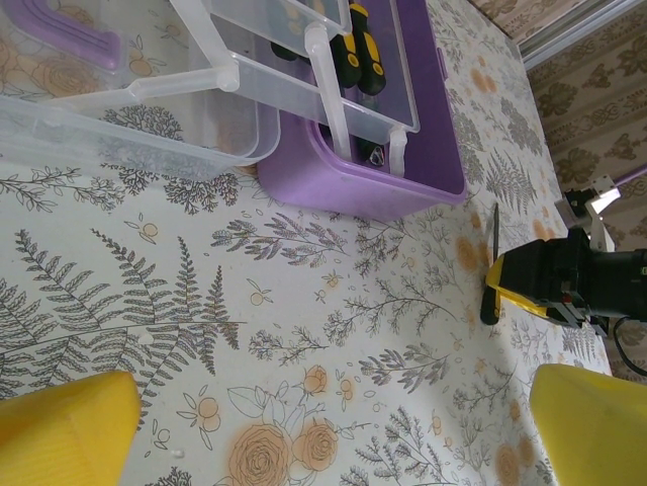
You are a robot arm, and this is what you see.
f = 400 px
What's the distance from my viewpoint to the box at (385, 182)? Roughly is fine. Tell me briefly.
The camera sees the box at (385, 182) at a depth of 240 millimeters.
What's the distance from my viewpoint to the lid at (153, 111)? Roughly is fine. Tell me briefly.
The camera sees the lid at (153, 111) at a depth of 232 millimeters.
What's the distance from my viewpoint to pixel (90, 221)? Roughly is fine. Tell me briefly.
The camera sees pixel (90, 221) at a depth of 195 millimeters.
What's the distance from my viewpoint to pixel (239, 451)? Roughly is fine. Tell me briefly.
The camera sees pixel (239, 451) at a depth of 210 millimeters.
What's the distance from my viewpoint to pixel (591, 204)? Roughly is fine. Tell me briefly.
The camera sees pixel (591, 204) at a depth of 363 millimeters.
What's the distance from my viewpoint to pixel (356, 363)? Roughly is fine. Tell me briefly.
The camera sees pixel (356, 363) at a depth of 278 millimeters.
